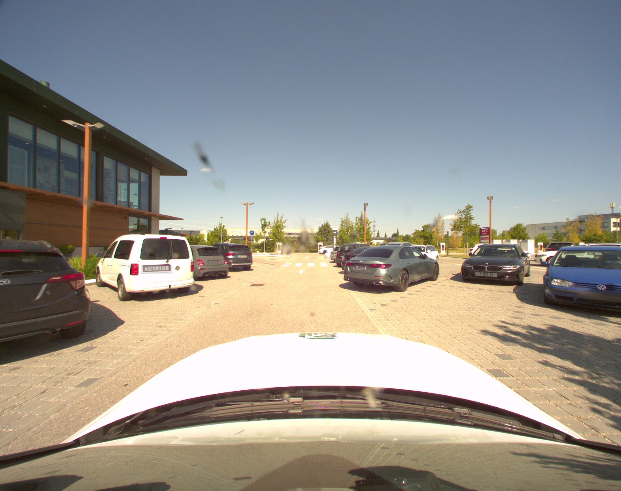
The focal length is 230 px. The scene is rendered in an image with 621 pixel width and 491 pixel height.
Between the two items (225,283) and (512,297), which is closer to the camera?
(512,297)

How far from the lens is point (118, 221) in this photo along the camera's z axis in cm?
1855

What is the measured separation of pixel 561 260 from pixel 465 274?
8.80 feet

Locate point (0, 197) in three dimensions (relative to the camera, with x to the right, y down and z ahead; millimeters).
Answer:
(-14474, -2096, 10702)

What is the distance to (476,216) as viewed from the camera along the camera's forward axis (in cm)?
2770

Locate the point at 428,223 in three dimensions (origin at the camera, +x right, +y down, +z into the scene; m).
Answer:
(22.85, -4.03, 46.59)

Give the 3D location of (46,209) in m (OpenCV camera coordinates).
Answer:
(-15.67, -1.99, 13.55)

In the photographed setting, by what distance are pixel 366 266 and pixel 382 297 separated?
115 cm

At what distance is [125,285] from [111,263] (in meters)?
1.52

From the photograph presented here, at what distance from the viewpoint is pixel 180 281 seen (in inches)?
265

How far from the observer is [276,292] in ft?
24.6

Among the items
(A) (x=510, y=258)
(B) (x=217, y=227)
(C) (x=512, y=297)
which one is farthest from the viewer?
(B) (x=217, y=227)

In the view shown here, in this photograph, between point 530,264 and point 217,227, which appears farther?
point 217,227

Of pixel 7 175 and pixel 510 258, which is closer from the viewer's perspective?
pixel 510 258

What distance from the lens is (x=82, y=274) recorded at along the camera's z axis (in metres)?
3.59

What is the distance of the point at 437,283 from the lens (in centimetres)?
876

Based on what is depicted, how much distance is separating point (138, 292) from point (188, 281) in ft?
4.00

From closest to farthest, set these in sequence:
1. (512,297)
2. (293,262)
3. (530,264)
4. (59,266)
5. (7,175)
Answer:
(59,266) < (512,297) < (530,264) < (7,175) < (293,262)

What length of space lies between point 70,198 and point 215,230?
32649 mm

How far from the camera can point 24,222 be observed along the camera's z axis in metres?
11.6

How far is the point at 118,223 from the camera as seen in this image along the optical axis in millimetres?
18557

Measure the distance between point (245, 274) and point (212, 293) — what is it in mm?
4841

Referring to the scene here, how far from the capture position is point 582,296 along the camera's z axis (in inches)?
194
